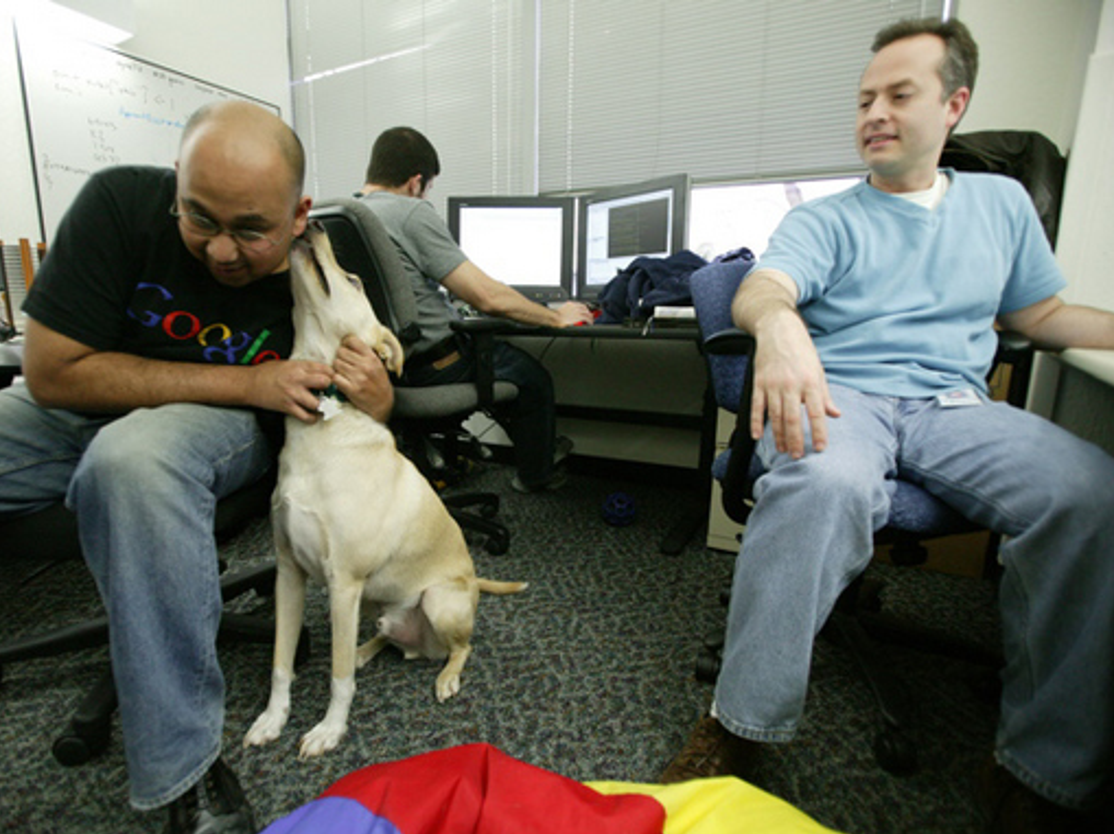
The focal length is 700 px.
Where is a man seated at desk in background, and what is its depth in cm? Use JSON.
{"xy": [476, 290], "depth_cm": 186.1}
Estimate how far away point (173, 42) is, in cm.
258.3
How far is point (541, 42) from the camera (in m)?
2.588
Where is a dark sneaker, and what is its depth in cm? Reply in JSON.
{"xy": [712, 754], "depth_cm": 99.2}
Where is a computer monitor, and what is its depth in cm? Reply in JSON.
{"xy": [519, 241], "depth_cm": 239.2}
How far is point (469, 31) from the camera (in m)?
2.710
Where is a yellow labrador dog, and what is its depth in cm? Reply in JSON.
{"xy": [360, 524], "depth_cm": 108.5}
